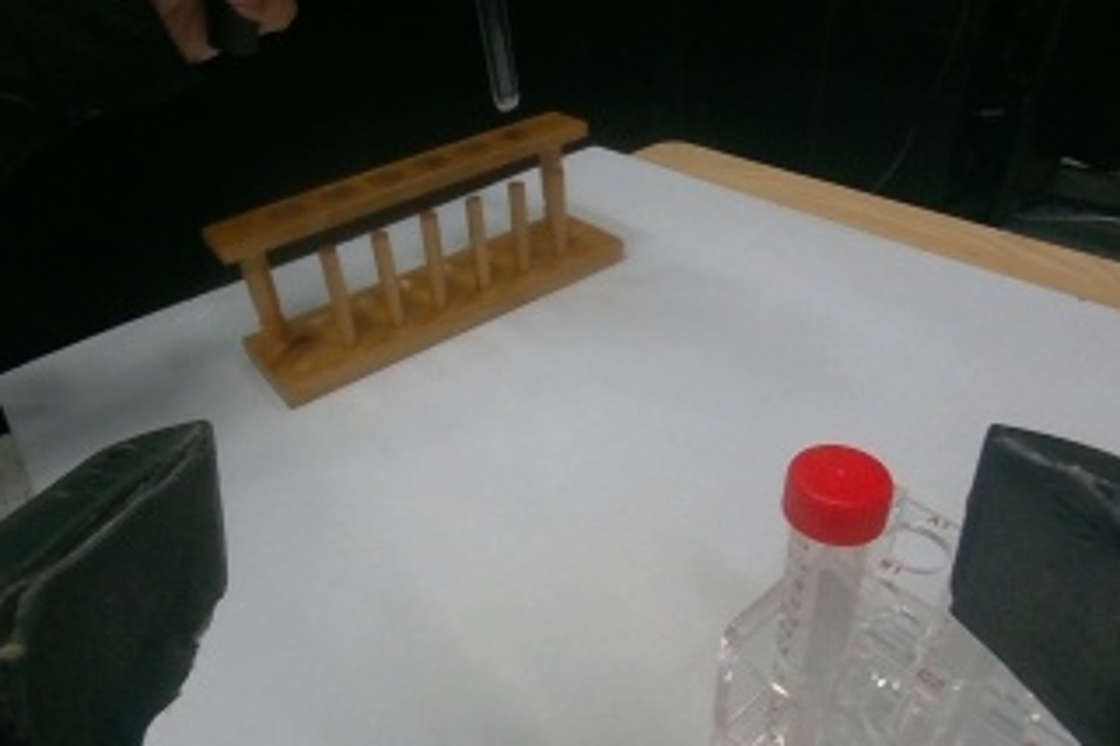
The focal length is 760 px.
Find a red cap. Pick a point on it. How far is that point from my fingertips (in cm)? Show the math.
Where the fingertips would meet: at (569, 453), depth ≈ 11.2 cm
Red cap: at (838, 485), depth ≈ 15.4 cm
Forward = object depth - fingertip depth = 15.4 - 11.2 = 4.2 cm
Right of the fingertips ≈ 5.8 cm
Down from the fingertips ≈ 0.9 cm
Distance = √(forward² + right² + down²) = √(4.2² + 5.8² + 0.9²) = 7.2 cm
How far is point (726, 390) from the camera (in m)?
0.385
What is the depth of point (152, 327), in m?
0.500
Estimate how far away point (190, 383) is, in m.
0.441
